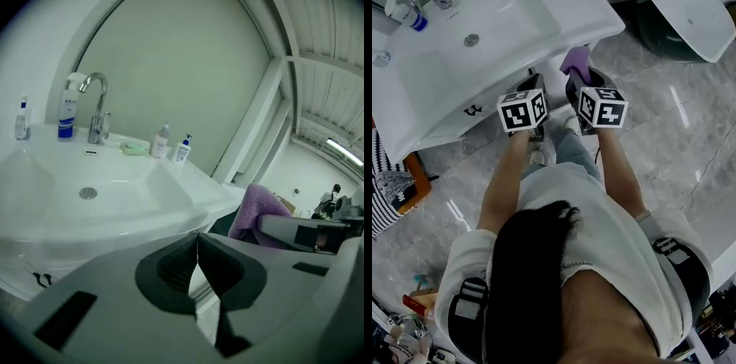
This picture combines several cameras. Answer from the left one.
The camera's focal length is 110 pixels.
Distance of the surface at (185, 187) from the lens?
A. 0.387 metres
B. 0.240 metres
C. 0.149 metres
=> A.
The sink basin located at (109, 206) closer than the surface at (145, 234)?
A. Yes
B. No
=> B.
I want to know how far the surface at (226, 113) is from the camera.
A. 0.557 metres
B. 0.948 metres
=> B.
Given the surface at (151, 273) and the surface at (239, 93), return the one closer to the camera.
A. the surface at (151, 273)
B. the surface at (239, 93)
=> A.
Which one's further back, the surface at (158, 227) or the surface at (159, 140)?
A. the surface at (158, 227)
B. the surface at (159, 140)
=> B.
